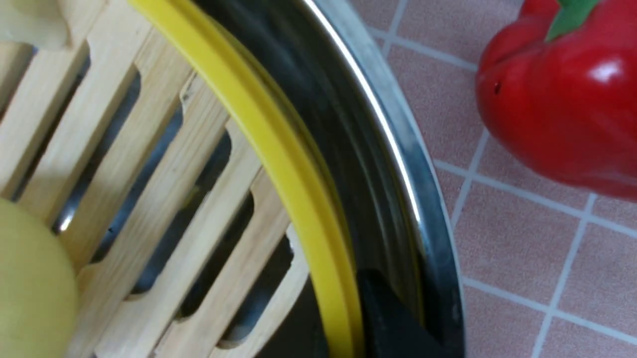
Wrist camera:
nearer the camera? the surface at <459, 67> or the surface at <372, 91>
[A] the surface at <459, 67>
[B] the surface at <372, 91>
B
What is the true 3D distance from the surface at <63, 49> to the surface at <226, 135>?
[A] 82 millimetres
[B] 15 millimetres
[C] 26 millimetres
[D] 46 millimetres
D
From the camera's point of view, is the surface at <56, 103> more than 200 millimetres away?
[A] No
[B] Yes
A
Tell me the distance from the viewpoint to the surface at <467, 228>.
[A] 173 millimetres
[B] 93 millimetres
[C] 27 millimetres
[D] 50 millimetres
A
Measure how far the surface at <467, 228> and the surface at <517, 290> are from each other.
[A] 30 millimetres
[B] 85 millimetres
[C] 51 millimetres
A
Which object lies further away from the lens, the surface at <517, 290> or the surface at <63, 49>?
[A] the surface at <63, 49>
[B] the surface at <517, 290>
B
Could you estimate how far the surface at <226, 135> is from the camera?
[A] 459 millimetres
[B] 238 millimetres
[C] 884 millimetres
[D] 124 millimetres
D
